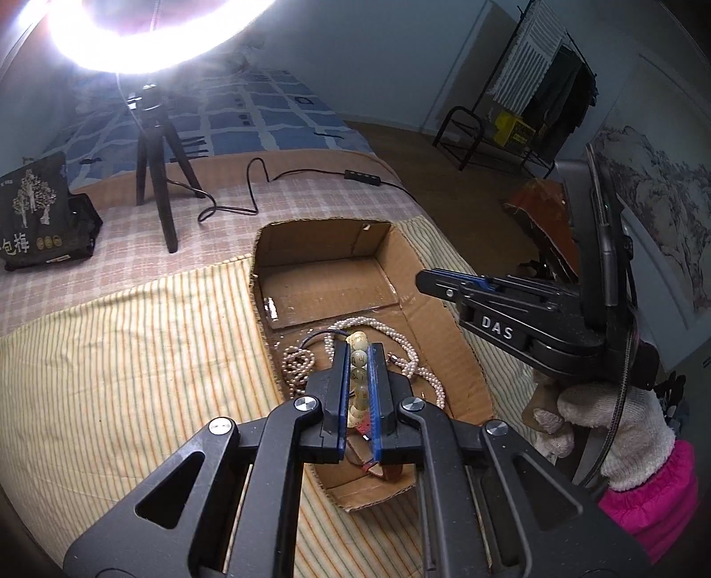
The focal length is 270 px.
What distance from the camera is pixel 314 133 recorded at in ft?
2.00

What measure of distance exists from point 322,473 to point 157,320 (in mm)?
214

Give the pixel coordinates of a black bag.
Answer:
[40,218]

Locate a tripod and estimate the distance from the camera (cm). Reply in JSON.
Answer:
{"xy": [156, 187], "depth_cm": 24.1}

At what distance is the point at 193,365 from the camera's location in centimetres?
21.5

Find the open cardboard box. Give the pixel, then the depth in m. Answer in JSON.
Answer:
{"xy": [449, 320], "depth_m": 0.264}

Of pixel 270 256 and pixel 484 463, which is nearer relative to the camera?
pixel 484 463

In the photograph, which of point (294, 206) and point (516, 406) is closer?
point (516, 406)

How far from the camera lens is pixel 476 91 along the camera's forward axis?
5.498ft

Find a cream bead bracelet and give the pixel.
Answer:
[359,378]

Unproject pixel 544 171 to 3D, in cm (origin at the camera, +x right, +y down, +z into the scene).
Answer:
(212.7, -122.9, 238.5)

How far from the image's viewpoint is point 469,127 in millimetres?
1611

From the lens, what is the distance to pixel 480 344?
13.07 inches

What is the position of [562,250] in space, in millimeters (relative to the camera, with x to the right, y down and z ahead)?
(1152, -168, 1208)

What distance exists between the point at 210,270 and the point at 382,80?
69.88 inches

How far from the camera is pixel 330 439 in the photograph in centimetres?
6.9

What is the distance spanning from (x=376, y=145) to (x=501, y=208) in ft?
2.83

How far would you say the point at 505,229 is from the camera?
4.394ft

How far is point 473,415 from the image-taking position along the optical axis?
231 millimetres

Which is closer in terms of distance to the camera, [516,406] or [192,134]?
[516,406]

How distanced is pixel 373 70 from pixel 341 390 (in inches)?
73.61

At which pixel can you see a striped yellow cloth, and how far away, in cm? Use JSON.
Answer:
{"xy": [133, 356], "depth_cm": 19.2}
